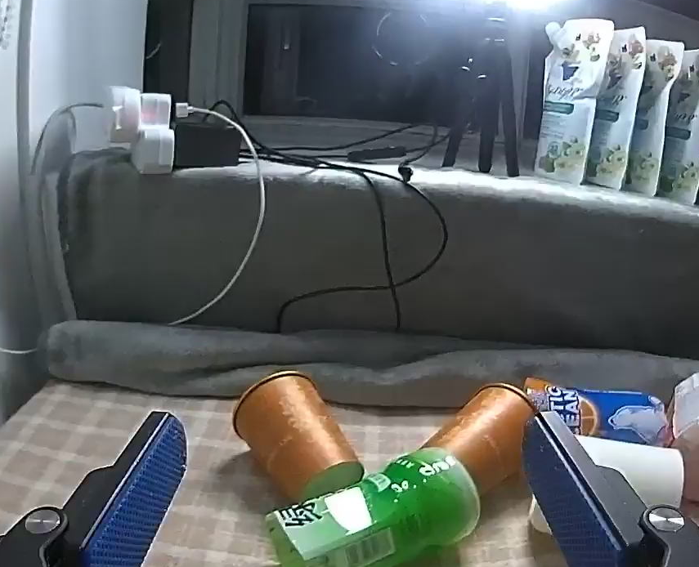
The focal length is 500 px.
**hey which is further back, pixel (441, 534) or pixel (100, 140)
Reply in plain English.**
Pixel (100, 140), I'd say.

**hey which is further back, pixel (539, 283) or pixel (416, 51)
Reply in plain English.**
Pixel (416, 51), I'd say.

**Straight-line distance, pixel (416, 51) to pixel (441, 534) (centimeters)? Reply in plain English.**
Best guess: 110.2 cm.

